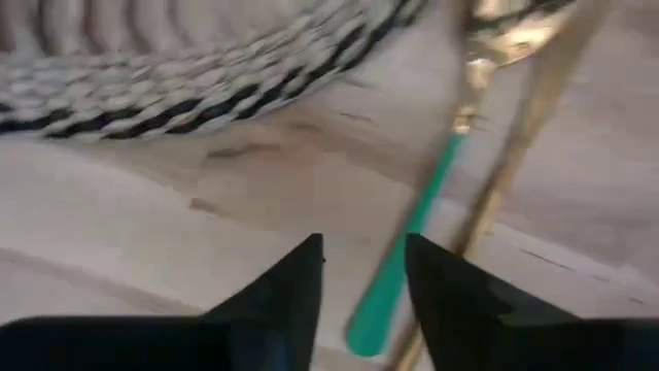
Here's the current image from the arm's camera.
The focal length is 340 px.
The lateral and vertical move bringing the gripper in line with the teal handle is 1 cm right and 6 cm down.
Along where the gripper points, the separation between its tips and the teal handle is 4 cm.
